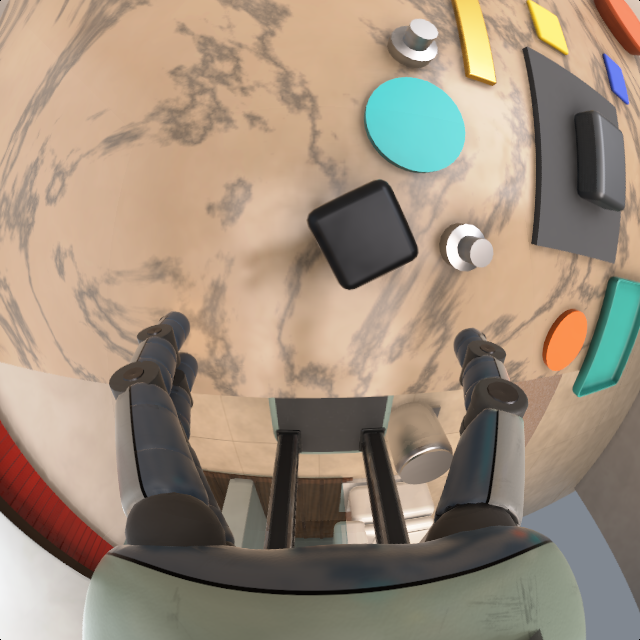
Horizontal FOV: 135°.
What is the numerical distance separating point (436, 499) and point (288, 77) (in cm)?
255.1

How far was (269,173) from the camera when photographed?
0.552 feet

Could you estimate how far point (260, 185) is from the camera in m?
0.172

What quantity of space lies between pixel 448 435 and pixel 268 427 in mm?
1083

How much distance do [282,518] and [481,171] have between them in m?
0.924

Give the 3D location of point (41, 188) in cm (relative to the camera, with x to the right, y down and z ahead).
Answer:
(-29.0, -13.7, 15.0)

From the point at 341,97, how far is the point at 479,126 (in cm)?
11.0

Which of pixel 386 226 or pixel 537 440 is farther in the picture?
pixel 537 440

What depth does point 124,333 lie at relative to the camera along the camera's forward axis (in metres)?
0.215

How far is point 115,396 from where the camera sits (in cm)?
6.1

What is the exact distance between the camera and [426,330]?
0.217 metres

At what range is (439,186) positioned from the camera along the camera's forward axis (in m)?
0.171

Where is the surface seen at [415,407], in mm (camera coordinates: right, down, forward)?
(483, 443, 1271)

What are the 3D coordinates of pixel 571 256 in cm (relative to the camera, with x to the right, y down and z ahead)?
(25.6, -6.5, 18.8)

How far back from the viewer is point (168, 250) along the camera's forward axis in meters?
0.187

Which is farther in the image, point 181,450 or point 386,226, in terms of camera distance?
point 386,226

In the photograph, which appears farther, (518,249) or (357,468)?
(357,468)

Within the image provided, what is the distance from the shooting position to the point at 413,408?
1.266 m

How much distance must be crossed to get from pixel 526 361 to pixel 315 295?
0.238m

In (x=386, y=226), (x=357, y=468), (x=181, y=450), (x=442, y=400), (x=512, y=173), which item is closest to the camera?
(x=181, y=450)

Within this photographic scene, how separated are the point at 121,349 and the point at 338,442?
1023 millimetres

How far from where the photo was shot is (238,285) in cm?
20.0

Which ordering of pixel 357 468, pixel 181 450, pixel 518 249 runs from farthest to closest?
pixel 357 468 → pixel 518 249 → pixel 181 450
